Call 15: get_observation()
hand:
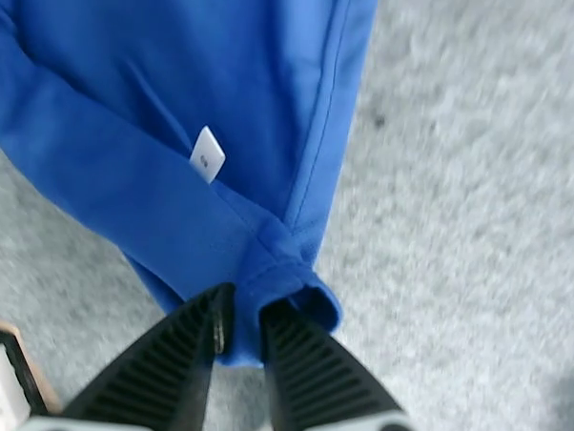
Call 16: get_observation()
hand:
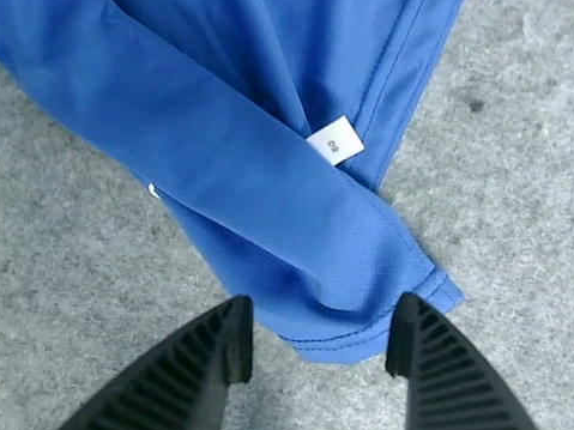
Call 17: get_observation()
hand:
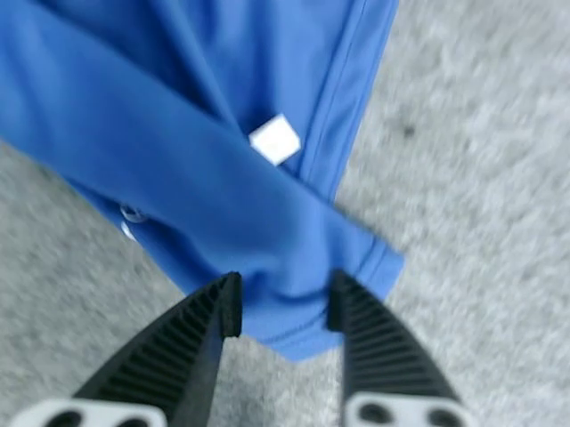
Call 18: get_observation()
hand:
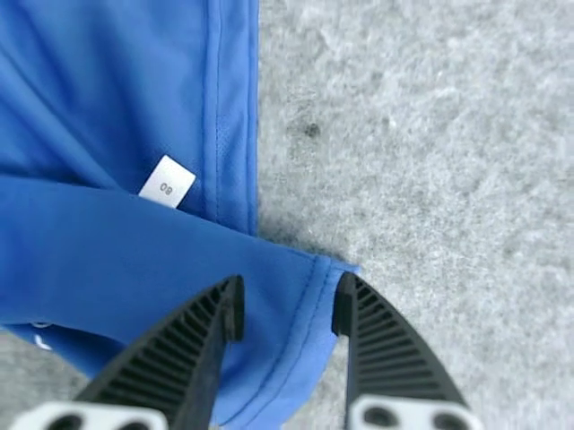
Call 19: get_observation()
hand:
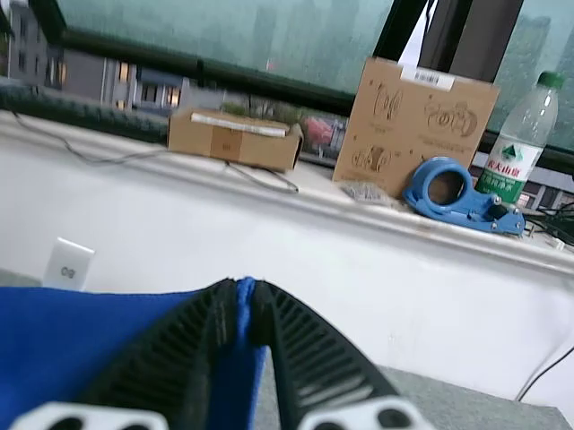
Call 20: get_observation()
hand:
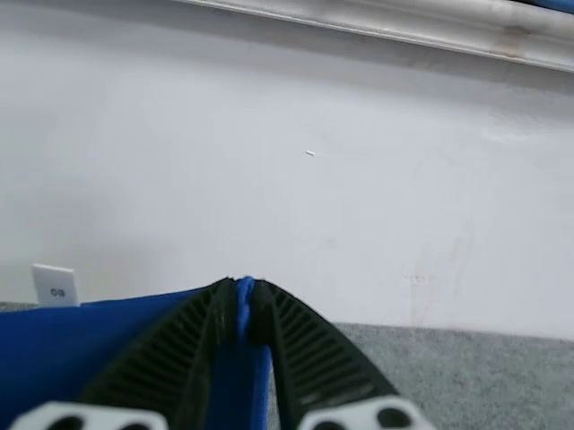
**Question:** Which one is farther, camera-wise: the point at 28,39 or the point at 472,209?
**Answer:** point at 472,209

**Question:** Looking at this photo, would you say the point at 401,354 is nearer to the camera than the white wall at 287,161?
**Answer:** Nope

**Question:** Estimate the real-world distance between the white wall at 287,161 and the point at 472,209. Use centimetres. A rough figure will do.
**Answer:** 16

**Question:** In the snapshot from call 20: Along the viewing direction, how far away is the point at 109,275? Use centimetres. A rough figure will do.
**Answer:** 34

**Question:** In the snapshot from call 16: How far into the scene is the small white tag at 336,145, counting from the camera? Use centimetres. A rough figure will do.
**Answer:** 22

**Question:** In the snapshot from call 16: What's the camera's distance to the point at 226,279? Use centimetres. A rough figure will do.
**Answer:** 22

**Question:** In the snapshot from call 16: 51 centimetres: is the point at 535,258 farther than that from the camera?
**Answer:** Nope

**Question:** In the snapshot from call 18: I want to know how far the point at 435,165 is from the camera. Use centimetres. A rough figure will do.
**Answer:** 16

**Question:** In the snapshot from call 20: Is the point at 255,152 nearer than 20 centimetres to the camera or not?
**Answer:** Nope

